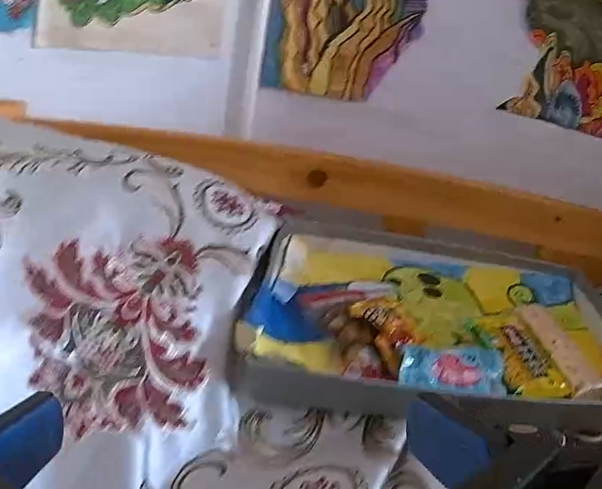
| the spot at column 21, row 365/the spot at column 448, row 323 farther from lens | the spot at column 448, row 323 |
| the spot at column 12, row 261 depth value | 35.0 cm |
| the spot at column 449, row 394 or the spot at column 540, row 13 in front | the spot at column 449, row 394 |
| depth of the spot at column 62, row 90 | 64.8 cm |
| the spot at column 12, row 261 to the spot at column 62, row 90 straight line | 38.5 cm |
